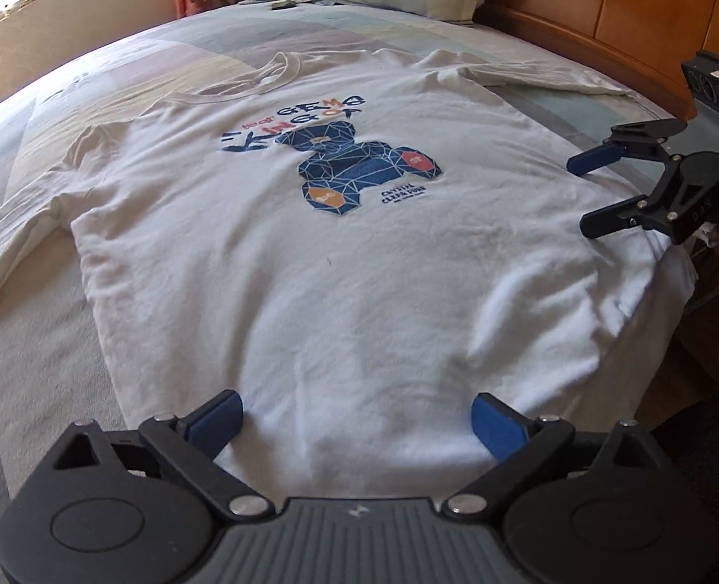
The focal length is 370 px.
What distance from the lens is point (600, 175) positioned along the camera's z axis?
0.937 feet

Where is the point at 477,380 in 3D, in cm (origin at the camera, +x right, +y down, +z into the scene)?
(5.2, 3.9, 15.6)

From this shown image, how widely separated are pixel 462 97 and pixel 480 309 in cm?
29.2

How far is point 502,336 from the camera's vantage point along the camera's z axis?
0.171 meters

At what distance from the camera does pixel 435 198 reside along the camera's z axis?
236mm

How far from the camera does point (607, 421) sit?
0.488 ft

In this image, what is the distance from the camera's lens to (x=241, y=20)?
2.448 feet

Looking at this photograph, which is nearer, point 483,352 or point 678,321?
point 483,352

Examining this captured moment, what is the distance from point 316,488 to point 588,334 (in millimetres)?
153

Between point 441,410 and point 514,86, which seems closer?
point 441,410

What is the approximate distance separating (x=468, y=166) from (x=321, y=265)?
0.151 meters

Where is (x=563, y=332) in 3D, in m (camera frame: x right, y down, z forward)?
(0.105, 0.020, 0.172)

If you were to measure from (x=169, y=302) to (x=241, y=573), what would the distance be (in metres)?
0.162

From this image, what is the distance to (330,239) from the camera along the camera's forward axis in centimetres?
20.8

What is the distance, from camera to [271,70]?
1.315 feet

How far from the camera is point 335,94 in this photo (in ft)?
1.143

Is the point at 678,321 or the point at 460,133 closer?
the point at 678,321

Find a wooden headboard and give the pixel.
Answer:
[611,17]

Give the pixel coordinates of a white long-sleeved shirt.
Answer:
(362, 271)
